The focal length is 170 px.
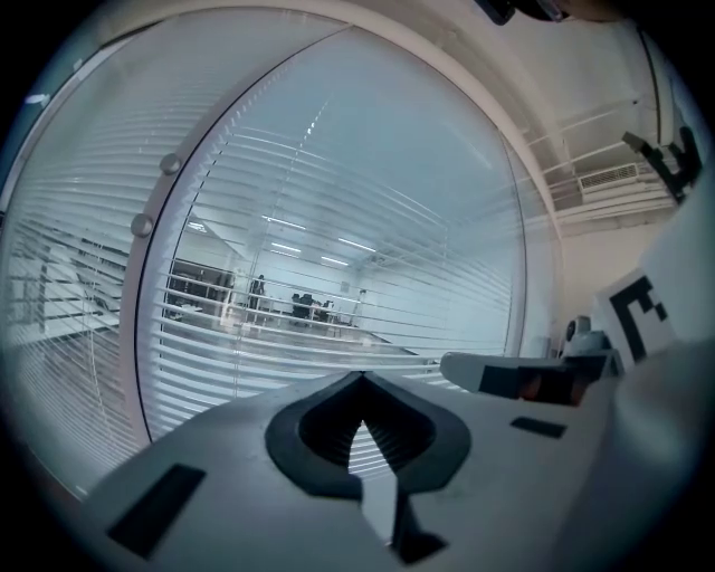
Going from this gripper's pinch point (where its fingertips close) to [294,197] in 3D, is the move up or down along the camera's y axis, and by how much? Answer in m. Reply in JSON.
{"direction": "up", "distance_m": 0.190}

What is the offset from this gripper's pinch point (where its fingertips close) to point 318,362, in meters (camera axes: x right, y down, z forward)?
(-0.068, 0.060, 0.126)

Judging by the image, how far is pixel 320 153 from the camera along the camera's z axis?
0.246 meters

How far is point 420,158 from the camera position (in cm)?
34.5

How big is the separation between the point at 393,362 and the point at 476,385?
0.189 m

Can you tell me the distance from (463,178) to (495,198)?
9.20 inches

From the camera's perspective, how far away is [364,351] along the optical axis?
267 mm

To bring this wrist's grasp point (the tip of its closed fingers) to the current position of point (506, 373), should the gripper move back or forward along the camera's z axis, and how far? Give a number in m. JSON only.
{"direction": "back", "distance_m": 0.022}

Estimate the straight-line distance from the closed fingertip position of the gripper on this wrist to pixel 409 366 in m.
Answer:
0.232

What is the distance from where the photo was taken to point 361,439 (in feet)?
0.804

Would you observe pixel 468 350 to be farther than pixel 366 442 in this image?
Yes

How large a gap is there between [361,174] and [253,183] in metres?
0.184

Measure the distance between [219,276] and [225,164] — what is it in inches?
6.86

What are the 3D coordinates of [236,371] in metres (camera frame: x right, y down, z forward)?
(-0.169, 0.117, 0.188)

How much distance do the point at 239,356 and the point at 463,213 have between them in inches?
22.52

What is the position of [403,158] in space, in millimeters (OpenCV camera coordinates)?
(102, -293, 322)

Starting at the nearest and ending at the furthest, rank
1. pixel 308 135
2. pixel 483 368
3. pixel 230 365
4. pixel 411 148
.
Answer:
1. pixel 483 368
2. pixel 230 365
3. pixel 308 135
4. pixel 411 148

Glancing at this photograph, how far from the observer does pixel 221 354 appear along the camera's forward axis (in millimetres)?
182

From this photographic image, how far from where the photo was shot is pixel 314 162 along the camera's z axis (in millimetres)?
242

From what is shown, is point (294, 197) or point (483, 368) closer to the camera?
point (483, 368)

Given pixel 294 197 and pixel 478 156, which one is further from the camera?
pixel 478 156

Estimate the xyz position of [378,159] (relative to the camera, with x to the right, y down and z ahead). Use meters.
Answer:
(0.039, -0.260, 0.294)

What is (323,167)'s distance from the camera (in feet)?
0.814

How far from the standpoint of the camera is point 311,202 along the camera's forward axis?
0.785ft

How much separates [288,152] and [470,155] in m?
0.642

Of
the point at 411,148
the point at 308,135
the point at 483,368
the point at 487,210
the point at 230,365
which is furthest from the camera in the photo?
the point at 487,210

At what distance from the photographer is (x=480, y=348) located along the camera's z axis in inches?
16.28
